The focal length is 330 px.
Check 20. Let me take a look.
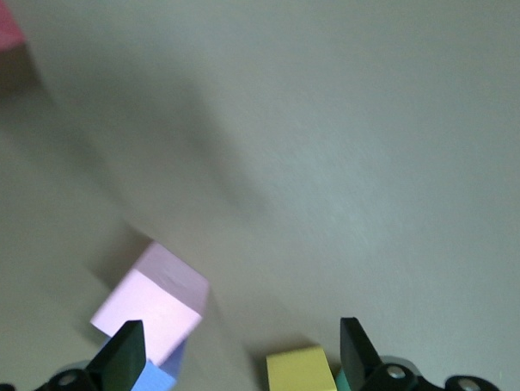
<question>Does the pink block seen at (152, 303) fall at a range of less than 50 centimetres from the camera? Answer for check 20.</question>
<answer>yes</answer>
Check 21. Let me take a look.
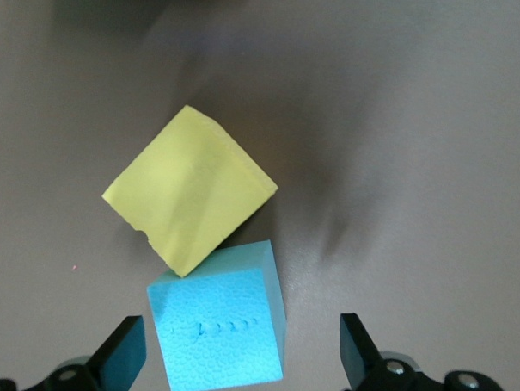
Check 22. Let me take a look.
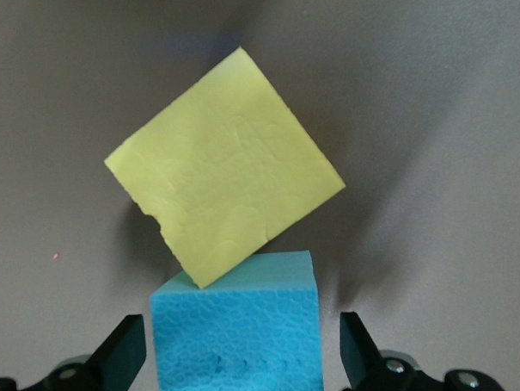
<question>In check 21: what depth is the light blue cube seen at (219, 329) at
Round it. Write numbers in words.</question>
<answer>sixteen centimetres</answer>
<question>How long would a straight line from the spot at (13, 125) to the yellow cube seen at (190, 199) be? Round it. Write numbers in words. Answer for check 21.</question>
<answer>sixteen centimetres</answer>
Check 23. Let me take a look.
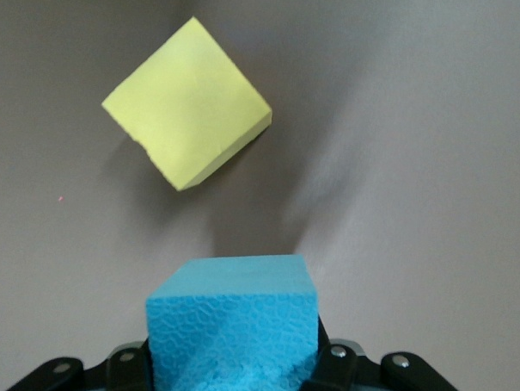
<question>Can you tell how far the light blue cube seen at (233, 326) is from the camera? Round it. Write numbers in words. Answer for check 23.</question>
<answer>eleven centimetres</answer>
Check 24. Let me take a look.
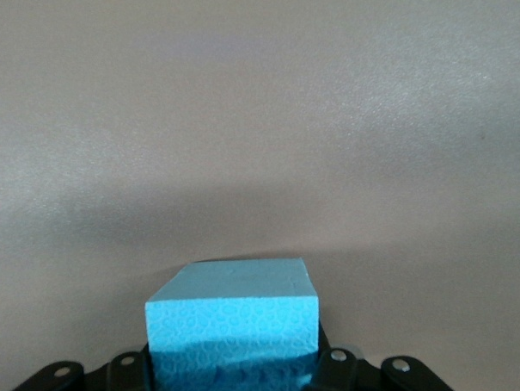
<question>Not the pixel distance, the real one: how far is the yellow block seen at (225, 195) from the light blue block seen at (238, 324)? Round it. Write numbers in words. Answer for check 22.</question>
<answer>four centimetres</answer>
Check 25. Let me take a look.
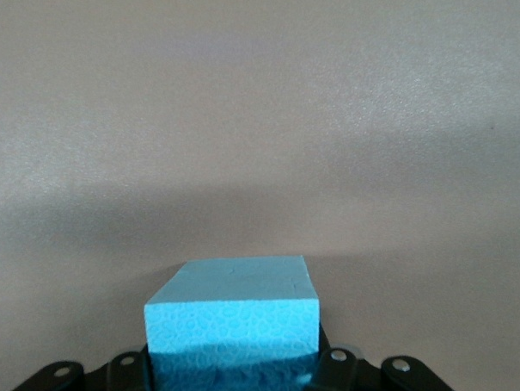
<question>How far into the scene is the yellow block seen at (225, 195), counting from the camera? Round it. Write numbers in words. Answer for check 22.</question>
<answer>eleven centimetres</answer>
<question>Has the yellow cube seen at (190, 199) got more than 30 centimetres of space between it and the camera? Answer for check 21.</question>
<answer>no</answer>
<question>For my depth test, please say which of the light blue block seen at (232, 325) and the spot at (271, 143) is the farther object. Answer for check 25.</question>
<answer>the spot at (271, 143)</answer>
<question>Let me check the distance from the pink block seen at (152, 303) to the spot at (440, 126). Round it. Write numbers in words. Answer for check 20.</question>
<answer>twenty-eight centimetres</answer>
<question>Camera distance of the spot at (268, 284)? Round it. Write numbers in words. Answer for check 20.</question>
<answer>thirty-two centimetres</answer>
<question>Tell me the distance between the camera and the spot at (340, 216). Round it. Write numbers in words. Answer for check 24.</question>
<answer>seventeen centimetres</answer>
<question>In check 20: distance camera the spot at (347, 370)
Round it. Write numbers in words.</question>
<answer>thirteen centimetres</answer>
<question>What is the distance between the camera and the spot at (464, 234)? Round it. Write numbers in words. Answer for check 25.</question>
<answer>sixteen centimetres</answer>
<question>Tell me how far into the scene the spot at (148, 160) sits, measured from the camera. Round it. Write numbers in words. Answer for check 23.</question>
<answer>twenty-two centimetres</answer>
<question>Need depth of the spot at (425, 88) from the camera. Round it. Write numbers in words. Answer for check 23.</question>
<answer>twenty-two centimetres</answer>
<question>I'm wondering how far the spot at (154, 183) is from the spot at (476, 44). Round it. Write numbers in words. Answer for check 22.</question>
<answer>sixteen centimetres</answer>
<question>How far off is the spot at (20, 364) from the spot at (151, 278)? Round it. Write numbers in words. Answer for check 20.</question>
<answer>twenty centimetres</answer>
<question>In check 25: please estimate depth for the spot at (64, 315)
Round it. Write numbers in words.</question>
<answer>seventeen centimetres</answer>
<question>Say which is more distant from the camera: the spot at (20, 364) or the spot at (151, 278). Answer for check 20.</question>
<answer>the spot at (20, 364)</answer>
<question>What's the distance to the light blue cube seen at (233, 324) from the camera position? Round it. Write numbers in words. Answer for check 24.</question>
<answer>eleven centimetres</answer>
